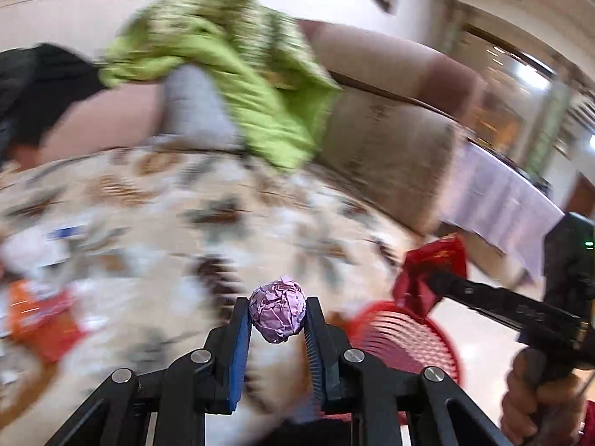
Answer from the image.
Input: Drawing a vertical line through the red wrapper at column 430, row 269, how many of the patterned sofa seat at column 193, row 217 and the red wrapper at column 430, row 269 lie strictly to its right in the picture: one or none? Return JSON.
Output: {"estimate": "none"}
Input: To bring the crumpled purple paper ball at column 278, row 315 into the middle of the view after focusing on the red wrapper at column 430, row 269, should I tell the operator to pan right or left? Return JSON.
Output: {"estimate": "left"}
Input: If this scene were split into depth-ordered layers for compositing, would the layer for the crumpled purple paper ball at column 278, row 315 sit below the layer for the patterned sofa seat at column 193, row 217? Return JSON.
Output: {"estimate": "no"}
